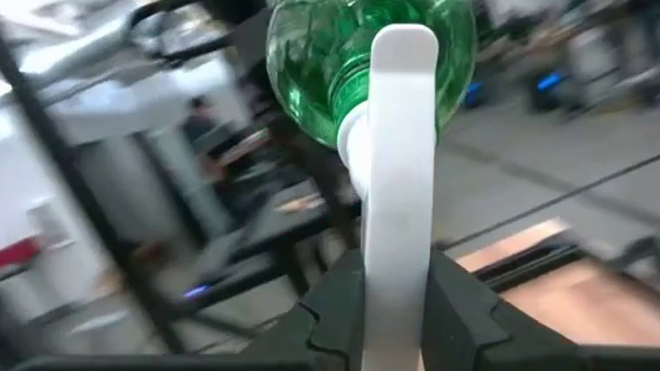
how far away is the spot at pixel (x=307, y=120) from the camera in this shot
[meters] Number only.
0.16
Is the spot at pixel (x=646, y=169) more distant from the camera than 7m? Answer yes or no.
no
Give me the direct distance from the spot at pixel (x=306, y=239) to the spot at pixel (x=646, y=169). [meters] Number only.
2.75
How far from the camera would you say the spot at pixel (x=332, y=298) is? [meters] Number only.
0.07
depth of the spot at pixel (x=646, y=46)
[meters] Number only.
4.31
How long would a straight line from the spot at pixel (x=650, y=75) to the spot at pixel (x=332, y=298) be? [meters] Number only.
5.39
